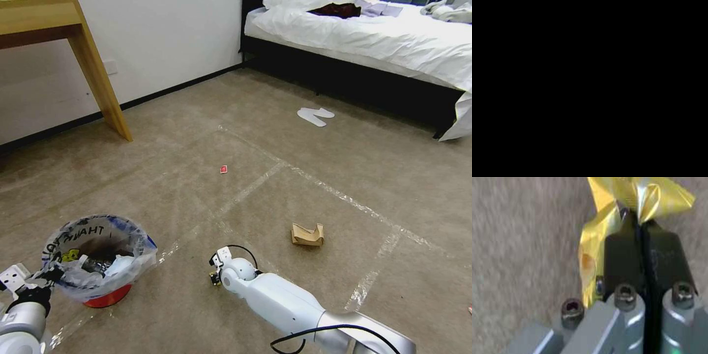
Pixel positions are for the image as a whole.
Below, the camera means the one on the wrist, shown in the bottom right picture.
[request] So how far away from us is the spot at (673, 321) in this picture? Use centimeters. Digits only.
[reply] 8.8
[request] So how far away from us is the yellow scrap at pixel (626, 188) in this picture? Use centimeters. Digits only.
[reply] 12.7
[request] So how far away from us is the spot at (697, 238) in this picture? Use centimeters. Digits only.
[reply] 13.7
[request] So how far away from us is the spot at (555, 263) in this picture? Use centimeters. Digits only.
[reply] 15.3
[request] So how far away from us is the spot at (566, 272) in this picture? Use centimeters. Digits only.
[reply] 15.2
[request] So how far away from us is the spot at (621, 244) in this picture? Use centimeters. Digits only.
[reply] 11.3
